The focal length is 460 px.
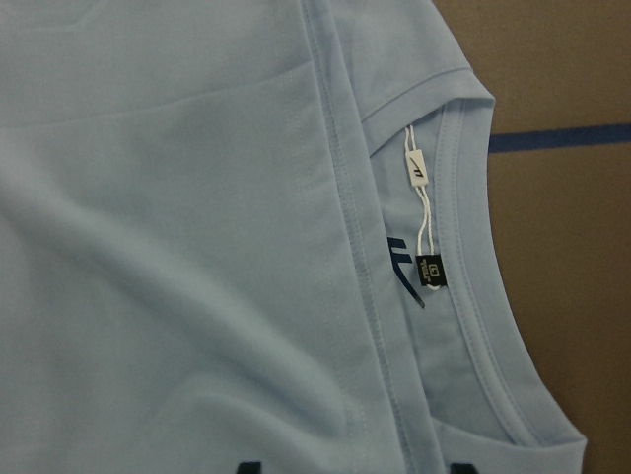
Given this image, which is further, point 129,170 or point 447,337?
point 129,170

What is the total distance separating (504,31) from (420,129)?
0.236 ft

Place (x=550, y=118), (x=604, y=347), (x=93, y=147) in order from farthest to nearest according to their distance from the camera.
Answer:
(x=93, y=147) → (x=550, y=118) → (x=604, y=347)

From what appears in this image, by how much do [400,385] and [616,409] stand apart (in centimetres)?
9.1

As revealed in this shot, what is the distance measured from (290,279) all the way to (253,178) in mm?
56

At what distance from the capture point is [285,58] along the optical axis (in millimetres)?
244

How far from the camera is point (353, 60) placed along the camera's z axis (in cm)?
23.9

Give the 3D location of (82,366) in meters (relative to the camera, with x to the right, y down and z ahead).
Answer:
(-0.113, 0.063, 0.219)

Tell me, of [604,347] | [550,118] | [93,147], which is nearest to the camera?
[604,347]

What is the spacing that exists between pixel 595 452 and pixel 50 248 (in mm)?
272

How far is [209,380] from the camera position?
8.33 inches

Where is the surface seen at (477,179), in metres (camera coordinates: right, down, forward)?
(0.077, -0.027, 0.219)

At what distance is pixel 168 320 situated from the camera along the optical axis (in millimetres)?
220

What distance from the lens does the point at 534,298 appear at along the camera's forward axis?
20.7cm

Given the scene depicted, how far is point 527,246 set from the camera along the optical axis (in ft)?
0.695

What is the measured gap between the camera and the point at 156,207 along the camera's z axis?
9.19 inches

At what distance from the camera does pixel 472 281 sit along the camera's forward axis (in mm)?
210

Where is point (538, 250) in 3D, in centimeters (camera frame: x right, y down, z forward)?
(10.3, 0.7, 21.1)

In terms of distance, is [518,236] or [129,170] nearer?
[518,236]

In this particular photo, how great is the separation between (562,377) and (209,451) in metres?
0.159

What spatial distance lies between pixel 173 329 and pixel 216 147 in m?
0.094

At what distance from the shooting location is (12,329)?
227mm
